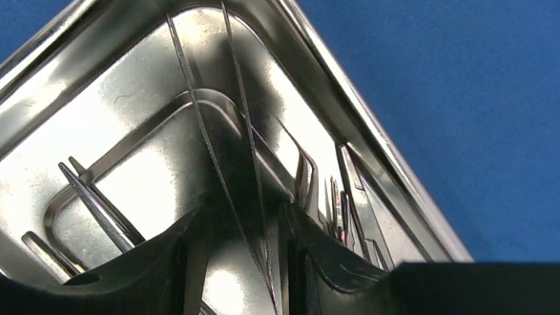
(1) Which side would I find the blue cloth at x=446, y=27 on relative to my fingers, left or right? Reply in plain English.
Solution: For the blue cloth, it's right.
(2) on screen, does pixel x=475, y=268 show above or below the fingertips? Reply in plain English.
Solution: Pixel x=475, y=268 appears below the fingertips in the image.
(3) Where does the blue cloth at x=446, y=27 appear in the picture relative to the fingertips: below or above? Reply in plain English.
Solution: In the picture, the blue cloth at x=446, y=27 is above the fingertips.
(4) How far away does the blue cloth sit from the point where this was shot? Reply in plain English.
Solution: Maybe 14.5 cm.
